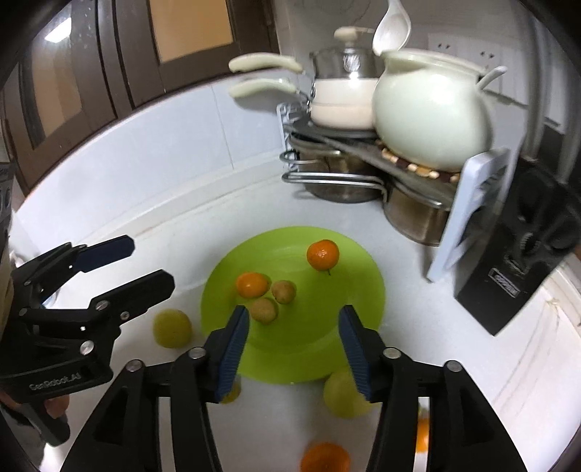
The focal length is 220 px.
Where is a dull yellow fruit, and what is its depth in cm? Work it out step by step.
Position in the image: (283, 291)
Edge pixels: (271, 292), (296, 292)
Span in pixels = 296 - 271 = 25 px
True span ≈ 2.8 cm
Depth = focal length · true span / span in pixels = 220 · 2.8 / 25 = 24.6 cm
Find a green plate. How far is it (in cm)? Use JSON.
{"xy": [299, 346], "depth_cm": 21.6}
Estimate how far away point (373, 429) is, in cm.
14.7
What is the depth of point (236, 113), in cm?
38.7
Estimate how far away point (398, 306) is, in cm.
23.7
